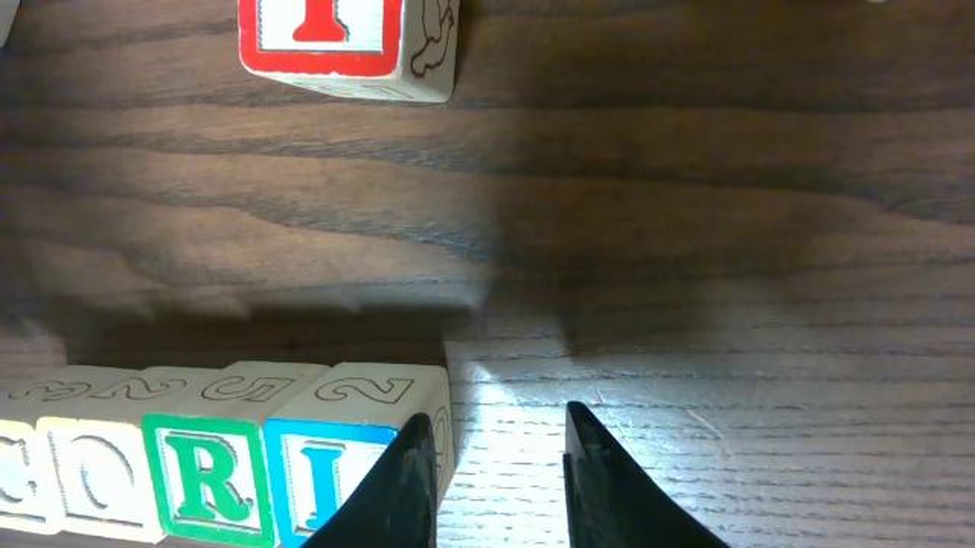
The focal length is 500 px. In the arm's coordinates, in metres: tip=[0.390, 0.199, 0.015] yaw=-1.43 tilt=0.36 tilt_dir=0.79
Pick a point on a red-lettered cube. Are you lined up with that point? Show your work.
Red-lettered cube: at (343, 37)
Where the gripper would land: (504, 403)
Gap right in the image ≈ -0.021 m
Gap up in the image ≈ 0.074 m
Image right, in the arm's axes = (cos(yaw), sin(yaw)) = (cos(-1.43), sin(-1.43)) = (0.140, -0.990)
Image up, in the arm's axes = (-sin(yaw), cos(yaw)) = (0.990, 0.140)
Move = gap right × image right + gap up × image up = -0.021 × (0.140, -0.990) + 0.074 × (0.990, 0.140) = (0.070, 0.031) m
New position = tip + move = (0.390, 0.199) + (0.070, 0.031) = (0.460, 0.230) m
Length of the move = √(0.070² + 0.031²) = 0.077 m
Lined up (within 0.02 m)? 0.077 ≥ 0.02, so no
